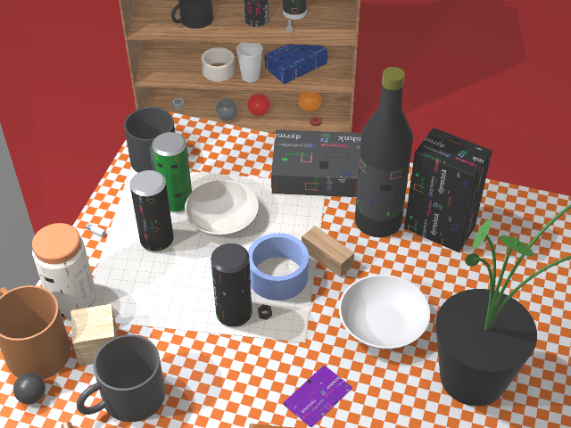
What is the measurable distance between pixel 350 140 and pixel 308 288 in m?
0.290

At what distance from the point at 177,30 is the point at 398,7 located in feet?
3.086

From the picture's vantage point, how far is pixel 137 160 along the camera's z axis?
5.096 feet

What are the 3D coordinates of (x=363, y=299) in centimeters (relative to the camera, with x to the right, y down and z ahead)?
(11.6, 12.6, 138.6)

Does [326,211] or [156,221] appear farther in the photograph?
[326,211]

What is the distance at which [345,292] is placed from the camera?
1365 millimetres

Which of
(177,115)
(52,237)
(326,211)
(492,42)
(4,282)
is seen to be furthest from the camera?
(492,42)

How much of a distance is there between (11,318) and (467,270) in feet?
2.229

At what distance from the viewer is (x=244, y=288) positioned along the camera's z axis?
1.304 metres

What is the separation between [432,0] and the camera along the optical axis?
317.3 cm

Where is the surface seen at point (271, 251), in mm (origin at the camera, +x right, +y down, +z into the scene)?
(-21, 57, 1439)

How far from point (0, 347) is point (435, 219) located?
26.15 inches

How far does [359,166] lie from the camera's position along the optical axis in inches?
55.32

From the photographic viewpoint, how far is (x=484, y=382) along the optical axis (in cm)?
120.4

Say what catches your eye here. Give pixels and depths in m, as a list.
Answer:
- block [92,331]: 1.292 m
- can [152,209]: 1.386 m

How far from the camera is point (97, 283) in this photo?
1.419 m

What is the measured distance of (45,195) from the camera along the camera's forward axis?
256.5 centimetres

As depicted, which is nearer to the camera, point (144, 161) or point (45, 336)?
point (45, 336)
